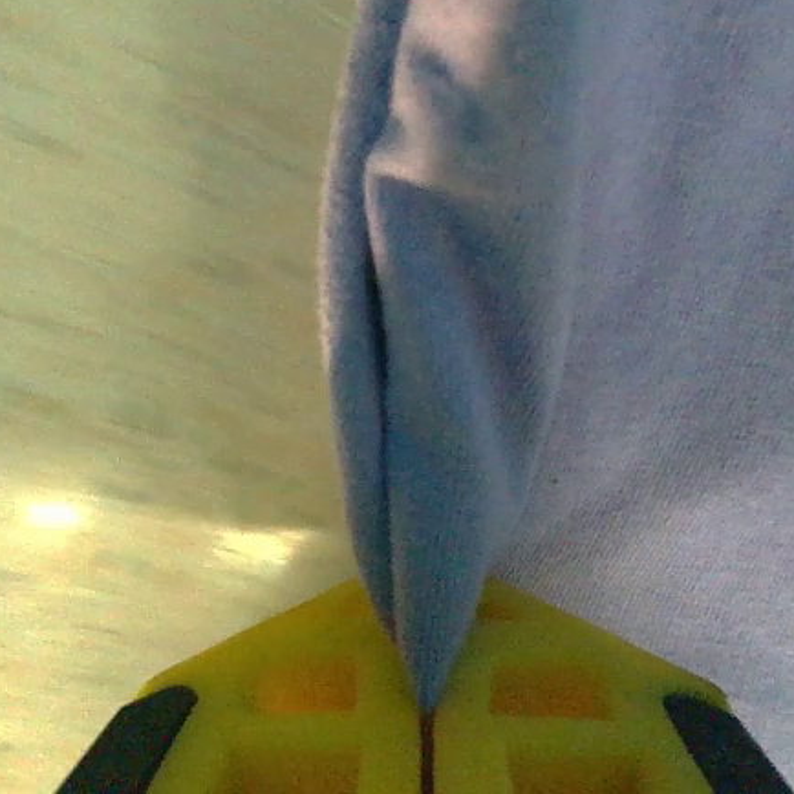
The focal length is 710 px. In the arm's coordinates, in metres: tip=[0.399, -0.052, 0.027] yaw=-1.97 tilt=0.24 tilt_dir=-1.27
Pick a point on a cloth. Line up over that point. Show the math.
Cloth: at (663, 235)
Spot straight below the gripper: (410, 556)
Gap right in the picture ≈ 0.033 m
Gap up in the picture ≈ 0.048 m
Picture right, in the arm's axes = (cos(yaw), sin(yaw)) = (cos(-1.97), sin(-1.97)) = (-0.389, -0.921)
Picture up, in the arm's axes = (-sin(yaw), cos(yaw)) = (0.921, -0.389)
Move = gap right × picture right + gap up × picture up = 0.033 × (-0.389, -0.921) + 0.048 × (0.921, -0.389) = (0.031, -0.049) m
Goal = tip + move = (0.399, -0.052) + (0.031, -0.049) = (0.430, -0.101) m
Distance to move = √(0.031² + (-0.049)²) = 0.058 m
Lined up before the move (within 0.02 m)? 0.058 ≥ 0.02, so no
